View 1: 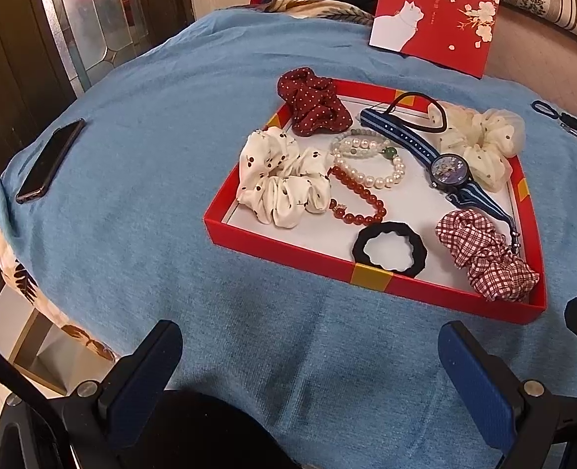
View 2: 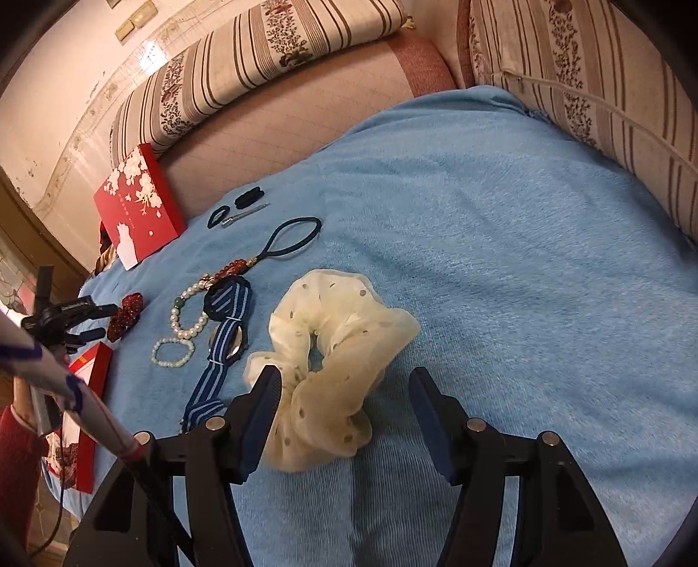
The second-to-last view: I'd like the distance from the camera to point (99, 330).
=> Roughly 21.5 centimeters from the viewpoint.
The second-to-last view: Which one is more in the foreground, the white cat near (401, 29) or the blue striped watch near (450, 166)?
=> The blue striped watch sits closer.
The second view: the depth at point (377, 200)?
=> Maybe 25.4 centimeters.
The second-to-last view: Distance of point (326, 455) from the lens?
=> Roughly 15.0 centimeters from the viewpoint.
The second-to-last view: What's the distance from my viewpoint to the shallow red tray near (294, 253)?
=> Approximately 20.9 centimeters.
